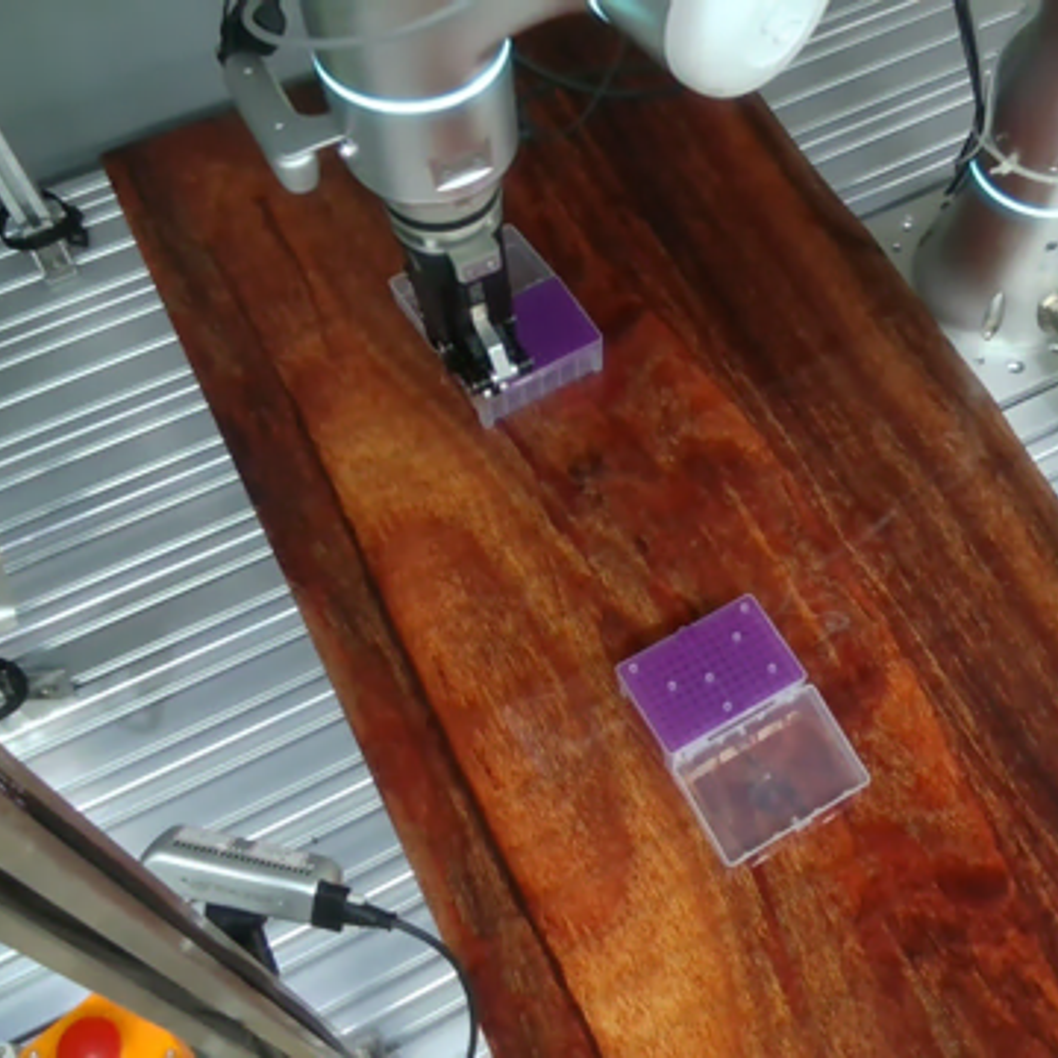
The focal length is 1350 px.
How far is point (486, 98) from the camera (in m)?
0.698
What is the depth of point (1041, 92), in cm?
98.5
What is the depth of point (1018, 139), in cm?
102.9
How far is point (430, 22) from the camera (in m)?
0.636
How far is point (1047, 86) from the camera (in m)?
0.978
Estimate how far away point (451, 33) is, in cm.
64.7
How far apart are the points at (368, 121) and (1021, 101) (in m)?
0.523
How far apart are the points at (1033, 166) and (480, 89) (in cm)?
51.1
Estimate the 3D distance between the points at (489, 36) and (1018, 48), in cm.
47.8
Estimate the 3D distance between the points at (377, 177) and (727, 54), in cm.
21.5
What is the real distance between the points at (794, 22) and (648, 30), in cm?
7.0
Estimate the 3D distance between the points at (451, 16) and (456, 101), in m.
0.055
